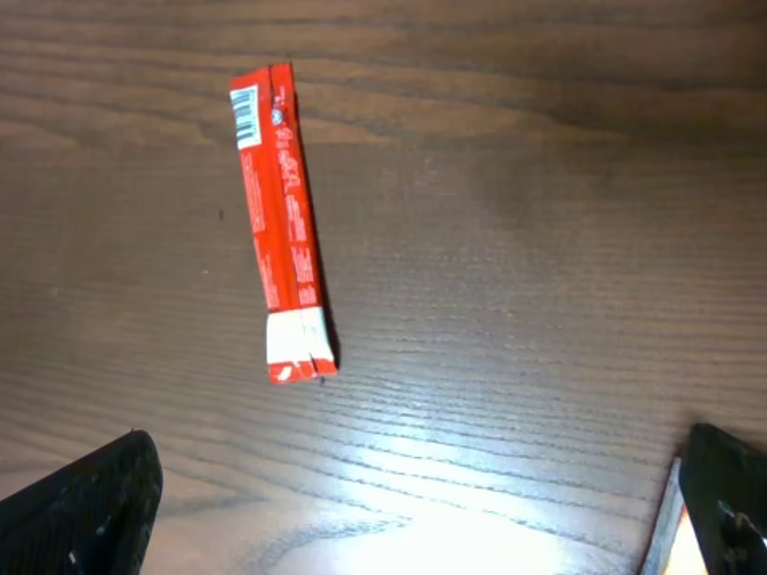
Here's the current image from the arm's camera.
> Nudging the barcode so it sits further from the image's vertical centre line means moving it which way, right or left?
left
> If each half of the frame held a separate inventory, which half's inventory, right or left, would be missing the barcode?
right
